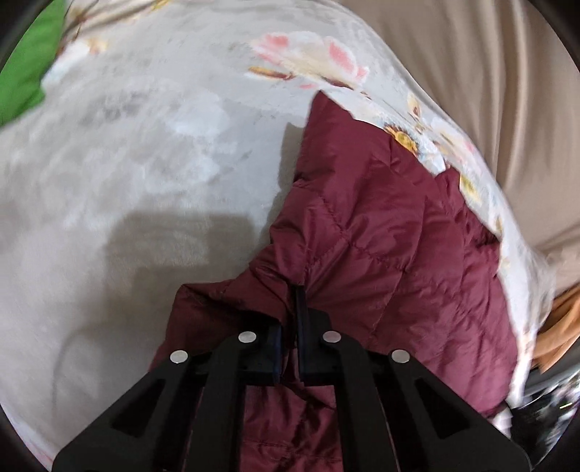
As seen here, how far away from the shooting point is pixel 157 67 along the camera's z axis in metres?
0.16

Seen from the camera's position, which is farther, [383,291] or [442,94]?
[442,94]

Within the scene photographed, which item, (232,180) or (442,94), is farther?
(442,94)

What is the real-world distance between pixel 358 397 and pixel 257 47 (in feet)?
1.18

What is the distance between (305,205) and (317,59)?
11.11 inches

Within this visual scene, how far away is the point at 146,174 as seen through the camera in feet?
0.40

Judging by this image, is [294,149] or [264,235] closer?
[264,235]

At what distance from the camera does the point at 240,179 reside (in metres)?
0.15

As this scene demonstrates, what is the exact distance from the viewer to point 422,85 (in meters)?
0.35

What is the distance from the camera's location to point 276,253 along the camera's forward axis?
0.12 metres

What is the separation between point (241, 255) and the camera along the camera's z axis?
0.426ft

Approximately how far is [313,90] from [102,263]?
0.28 metres

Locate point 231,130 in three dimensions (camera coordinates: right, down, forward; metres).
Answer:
(-0.047, -0.087, 0.165)

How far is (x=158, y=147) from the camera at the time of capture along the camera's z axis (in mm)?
133

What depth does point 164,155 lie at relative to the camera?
132 millimetres

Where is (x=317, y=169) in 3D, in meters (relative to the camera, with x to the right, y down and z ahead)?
(0.020, -0.049, 0.157)

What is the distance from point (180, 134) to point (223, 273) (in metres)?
0.11
